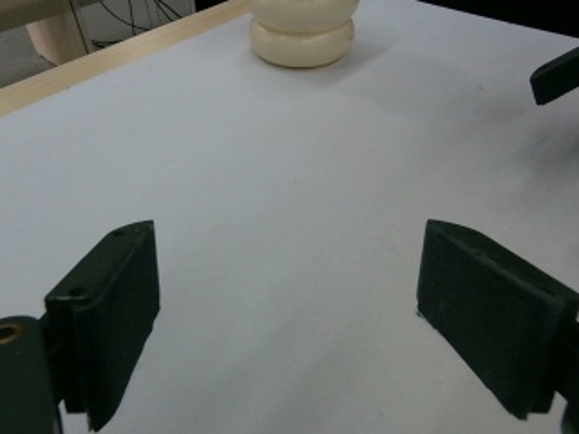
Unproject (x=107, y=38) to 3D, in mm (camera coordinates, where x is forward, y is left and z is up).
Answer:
(1949, 939, 921)

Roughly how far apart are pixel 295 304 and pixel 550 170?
21.4cm

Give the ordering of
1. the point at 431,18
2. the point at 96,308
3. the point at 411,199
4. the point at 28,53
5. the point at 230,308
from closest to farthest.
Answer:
the point at 96,308, the point at 230,308, the point at 411,199, the point at 431,18, the point at 28,53

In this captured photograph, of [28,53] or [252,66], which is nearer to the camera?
[252,66]

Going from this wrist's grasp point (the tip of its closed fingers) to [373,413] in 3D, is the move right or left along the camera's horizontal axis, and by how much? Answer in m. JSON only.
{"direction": "right", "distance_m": 0.036}

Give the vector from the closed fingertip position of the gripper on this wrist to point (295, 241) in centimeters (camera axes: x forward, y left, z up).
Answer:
(12.2, -0.3, -0.7)

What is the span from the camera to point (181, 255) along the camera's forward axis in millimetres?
225

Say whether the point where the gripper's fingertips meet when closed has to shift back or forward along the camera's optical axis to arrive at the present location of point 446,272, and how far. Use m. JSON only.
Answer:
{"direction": "back", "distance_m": 0.022}

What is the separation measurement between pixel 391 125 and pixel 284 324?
19.7 cm

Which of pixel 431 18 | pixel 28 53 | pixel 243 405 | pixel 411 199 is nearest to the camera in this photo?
pixel 243 405

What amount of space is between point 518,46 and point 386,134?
0.759 feet

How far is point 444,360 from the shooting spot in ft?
0.625

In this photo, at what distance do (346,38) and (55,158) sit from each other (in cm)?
27.3

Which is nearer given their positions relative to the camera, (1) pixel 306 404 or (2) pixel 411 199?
(1) pixel 306 404

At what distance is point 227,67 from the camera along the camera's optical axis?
0.383 metres

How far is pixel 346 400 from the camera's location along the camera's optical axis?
175 millimetres

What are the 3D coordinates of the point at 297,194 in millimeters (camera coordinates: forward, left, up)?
(263, -5, 15)

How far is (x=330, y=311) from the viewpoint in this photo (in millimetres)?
205

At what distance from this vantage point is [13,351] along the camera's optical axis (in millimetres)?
56

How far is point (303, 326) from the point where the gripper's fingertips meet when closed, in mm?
97

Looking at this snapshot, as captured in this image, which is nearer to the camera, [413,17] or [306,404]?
[306,404]

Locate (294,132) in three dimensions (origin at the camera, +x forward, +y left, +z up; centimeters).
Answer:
(31.1, -0.3, 6.6)

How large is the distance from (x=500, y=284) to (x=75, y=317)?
77mm

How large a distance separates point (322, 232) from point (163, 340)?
0.110m

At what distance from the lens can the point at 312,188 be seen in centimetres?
26.7

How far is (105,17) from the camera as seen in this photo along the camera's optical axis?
6.928ft

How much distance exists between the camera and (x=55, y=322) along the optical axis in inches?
2.53
